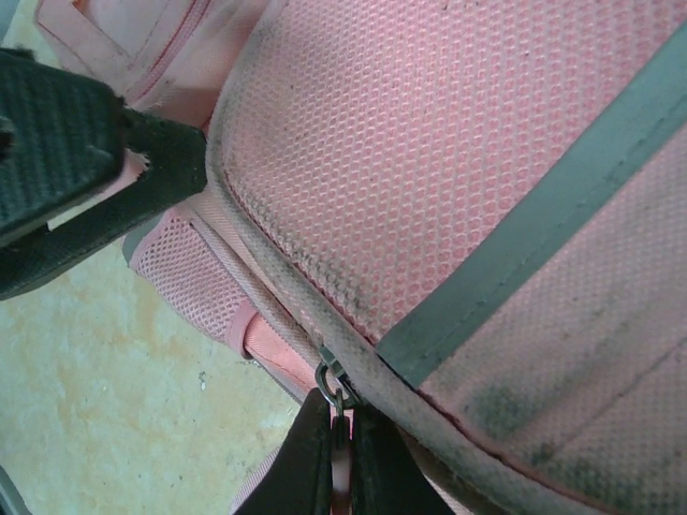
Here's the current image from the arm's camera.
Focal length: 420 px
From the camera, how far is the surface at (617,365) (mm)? 85
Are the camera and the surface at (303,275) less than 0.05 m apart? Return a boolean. False
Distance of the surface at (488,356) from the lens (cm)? 9.0
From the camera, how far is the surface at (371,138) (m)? 0.109
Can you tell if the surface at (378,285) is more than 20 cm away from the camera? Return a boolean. False
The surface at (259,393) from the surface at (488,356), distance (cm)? 16.0
